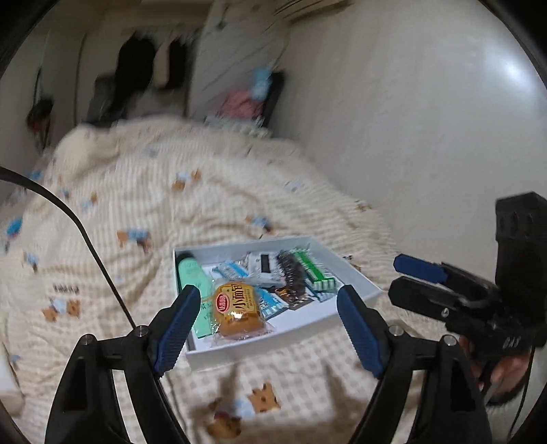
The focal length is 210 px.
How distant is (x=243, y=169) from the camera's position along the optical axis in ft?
1.652

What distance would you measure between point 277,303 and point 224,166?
0.364 meters

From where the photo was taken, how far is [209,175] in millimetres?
478

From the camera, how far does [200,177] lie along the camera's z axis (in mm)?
473

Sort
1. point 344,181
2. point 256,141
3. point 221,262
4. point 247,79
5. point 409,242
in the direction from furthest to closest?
point 247,79 > point 256,141 > point 344,181 > point 409,242 > point 221,262

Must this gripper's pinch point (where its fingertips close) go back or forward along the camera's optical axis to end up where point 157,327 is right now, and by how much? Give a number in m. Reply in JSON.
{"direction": "back", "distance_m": 0.058}

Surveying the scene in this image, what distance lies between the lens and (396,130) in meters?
0.599

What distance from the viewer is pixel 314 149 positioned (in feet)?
3.601

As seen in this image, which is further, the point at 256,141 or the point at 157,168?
the point at 256,141

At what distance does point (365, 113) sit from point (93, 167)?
1120 mm

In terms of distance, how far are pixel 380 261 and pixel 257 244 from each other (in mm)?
277

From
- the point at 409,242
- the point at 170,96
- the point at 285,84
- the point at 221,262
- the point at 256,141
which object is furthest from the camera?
the point at 170,96

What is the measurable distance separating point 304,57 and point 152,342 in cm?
159.9

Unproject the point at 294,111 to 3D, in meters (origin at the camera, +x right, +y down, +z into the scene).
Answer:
(0.178, -0.830, 1.247)

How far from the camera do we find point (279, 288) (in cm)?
29.8

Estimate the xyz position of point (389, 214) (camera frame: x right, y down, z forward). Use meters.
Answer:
(0.452, -0.069, 0.690)

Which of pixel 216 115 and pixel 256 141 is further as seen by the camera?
pixel 216 115

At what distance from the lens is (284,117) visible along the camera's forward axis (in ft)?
4.530

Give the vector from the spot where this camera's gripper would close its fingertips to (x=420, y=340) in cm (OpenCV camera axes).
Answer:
(6.2, 0.8, -7.1)

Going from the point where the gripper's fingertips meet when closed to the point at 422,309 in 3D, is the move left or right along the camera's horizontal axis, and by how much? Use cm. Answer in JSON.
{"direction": "right", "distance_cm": 8.8}

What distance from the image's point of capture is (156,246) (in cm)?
37.4

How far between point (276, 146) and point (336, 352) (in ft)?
3.440

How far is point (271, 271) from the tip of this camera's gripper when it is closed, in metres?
0.180

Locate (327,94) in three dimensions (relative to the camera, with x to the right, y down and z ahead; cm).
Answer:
(32.0, -74.8, 91.5)

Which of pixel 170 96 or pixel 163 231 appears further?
pixel 170 96

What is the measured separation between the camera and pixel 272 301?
28.2 cm

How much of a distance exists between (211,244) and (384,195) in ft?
2.160
